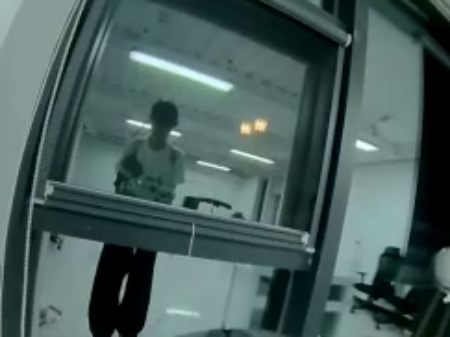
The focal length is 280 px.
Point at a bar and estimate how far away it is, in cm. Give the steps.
Location: (178, 228)
Edges: (167, 252), (174, 206)
Apparent size = √((174 − 167)² + (252 − 206)²) = 47 px
Physical size ≈ 11.4 cm
Distance = focal length × physical size ÷ apparent size = 280 × 11.4 ÷ 47 = 67.9 cm
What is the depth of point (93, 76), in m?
0.641
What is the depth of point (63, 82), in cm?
55.1
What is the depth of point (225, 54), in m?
0.770
